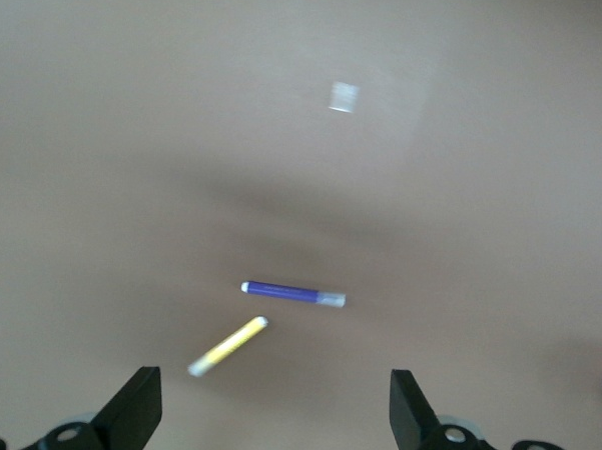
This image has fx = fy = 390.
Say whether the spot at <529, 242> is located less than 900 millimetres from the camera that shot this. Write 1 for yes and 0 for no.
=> 1
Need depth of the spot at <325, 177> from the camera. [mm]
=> 464 millimetres
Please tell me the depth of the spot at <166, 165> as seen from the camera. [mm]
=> 472 millimetres
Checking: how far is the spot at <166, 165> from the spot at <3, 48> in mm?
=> 223 millimetres
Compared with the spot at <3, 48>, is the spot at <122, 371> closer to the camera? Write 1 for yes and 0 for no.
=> 0
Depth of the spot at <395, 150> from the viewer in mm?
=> 452 millimetres
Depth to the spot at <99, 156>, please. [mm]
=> 473 millimetres
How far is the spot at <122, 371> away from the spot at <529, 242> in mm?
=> 573 millimetres
